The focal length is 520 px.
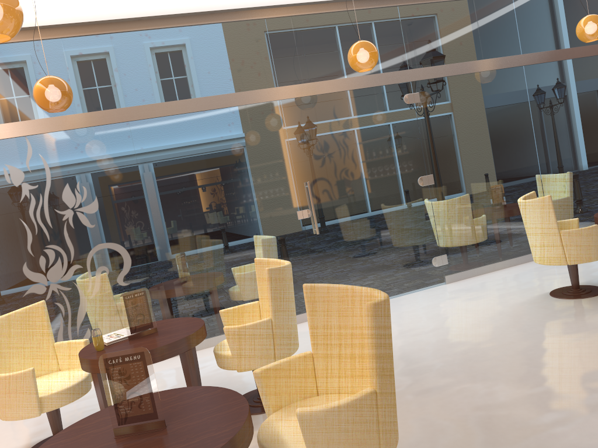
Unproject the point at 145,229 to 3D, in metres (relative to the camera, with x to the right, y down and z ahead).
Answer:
(-1.59, 0.06, 5.37)

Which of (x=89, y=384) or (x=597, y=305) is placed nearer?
(x=89, y=384)

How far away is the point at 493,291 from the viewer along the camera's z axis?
18.5 feet

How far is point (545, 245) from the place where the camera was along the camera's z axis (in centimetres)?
483

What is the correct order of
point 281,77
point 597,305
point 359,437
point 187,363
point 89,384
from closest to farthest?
point 359,437 < point 187,363 < point 89,384 < point 597,305 < point 281,77

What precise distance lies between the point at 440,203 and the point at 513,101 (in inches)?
66.1

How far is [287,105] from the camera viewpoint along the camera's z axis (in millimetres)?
5776

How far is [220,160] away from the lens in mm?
5575

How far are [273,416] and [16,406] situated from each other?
198 centimetres

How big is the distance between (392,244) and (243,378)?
102 inches

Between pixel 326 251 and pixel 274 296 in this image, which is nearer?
pixel 274 296

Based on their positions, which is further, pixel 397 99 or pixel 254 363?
pixel 397 99

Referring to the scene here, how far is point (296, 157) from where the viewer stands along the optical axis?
19.1 feet

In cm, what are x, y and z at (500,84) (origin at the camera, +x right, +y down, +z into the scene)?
(254, -177, 655)

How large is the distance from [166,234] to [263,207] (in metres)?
1.08

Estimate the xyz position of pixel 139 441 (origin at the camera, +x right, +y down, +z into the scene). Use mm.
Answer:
(-602, 826, 1961)

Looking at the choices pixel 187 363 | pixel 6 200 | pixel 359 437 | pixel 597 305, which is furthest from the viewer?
pixel 6 200

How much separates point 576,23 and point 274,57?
4193mm

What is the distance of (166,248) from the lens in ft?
17.8

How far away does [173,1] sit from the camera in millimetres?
5328

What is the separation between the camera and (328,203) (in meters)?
5.93

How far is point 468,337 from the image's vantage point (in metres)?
4.37

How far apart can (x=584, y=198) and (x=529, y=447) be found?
530 cm
